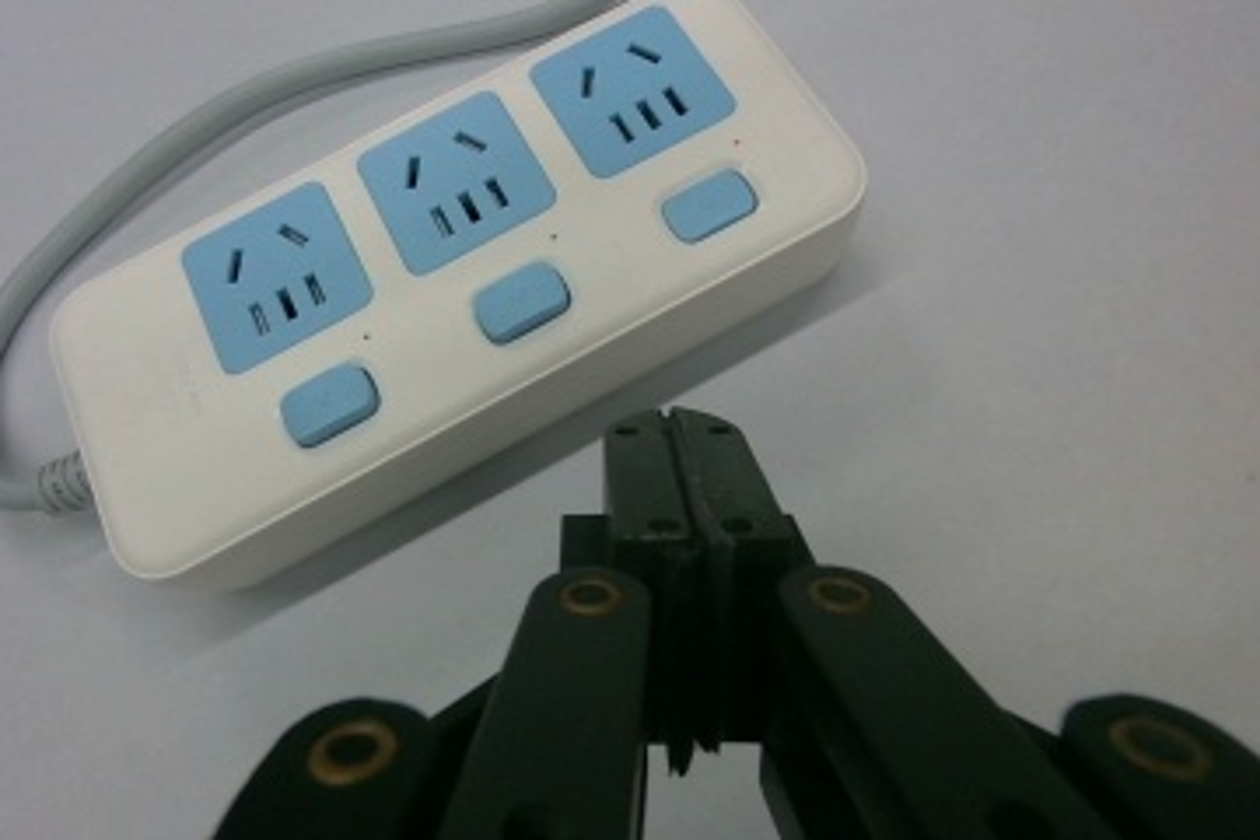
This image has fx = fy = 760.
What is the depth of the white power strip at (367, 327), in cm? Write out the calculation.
Real size ≈ 16.4 cm
Endpoints: (92, 475), (808, 91)
Size in the image = √((808 - 92)² + (475 - 91)²) = 812 px
Depth = focal length · real size / size in the image = 760 · 16.4 / 812 = 15.3 cm
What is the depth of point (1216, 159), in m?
0.176
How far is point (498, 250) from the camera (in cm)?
15.3
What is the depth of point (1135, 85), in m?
0.184
